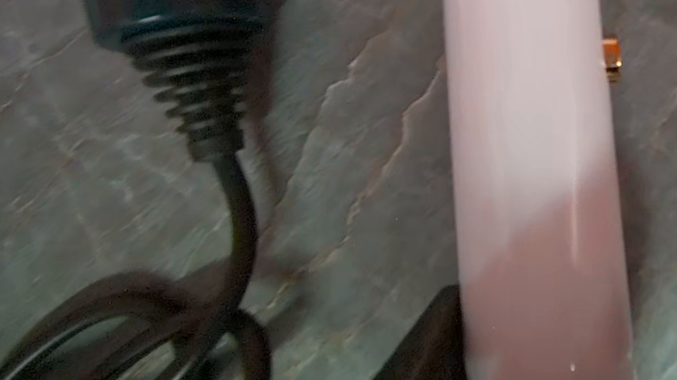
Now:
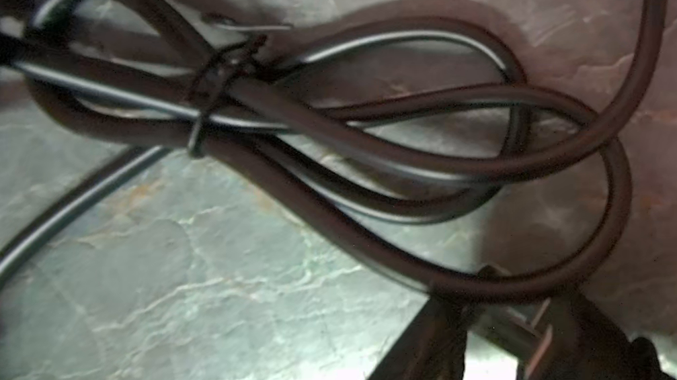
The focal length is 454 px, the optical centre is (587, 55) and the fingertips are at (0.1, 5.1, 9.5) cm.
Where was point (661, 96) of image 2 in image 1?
[307, 248]
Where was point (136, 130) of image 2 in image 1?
out of view
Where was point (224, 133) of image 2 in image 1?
out of view
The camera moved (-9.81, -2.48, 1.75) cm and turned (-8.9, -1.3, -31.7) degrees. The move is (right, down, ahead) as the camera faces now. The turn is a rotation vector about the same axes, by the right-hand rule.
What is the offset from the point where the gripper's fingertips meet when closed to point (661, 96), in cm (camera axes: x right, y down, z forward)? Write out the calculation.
In image 1: (307, 248)
Lens distortion: small
Corrected for the turn = (307, 248) rotated by (8.9, 1.3, 31.7) degrees = (289, 8)
Parallax in x = 289 - 661 = -372 px
Pixels from centre = 289 - 587 = -298 px
Depth = (focal length · move right - pixels from centre · move ahead) / parallax = (454 · (-9.81) - (-298) · 1.75) / (-372) = (-4453.74 - (-521.5)) / (-372) = -3932.24 / (-372) = 10.6 cm
Right of the camera = (x - centre x) · depth / focal length = (661 - 587) · 10.6 / 454 = 1.7 cm
Down from the camera = (y - centre y) · depth / focal length = (96 - 55) · 10.6 / 454 = 1.0 cm
Offset = (right, down, depth) - fingertips = (1.7, 1.0, 10.6) - (0.1, 5.1, 9.5) = (1.6, -4.1, 1.1) cm
If I closed now, would that point be between the fingertips? no
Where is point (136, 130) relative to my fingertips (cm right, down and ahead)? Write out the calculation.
In image 1: out of view, so can't triangulate
Depth ≈ 8.7 cm
Right of the camera = (x - centre x) · depth / focal length = (136 - 587) · 8.7 / 454 = -8.6 cm
Down from the camera = (y - centre y) · depth / focal length = (130 - 55) · 8.7 / 454 = 1.4 cm
Offset = (right, down, depth) - fingertips = (-8.6, 1.4, 8.7) - (0.1, 5.1, 9.5) = (-8.7, -3.7, -0.8) cm
If I closed now, would that point be between the fingertips? no
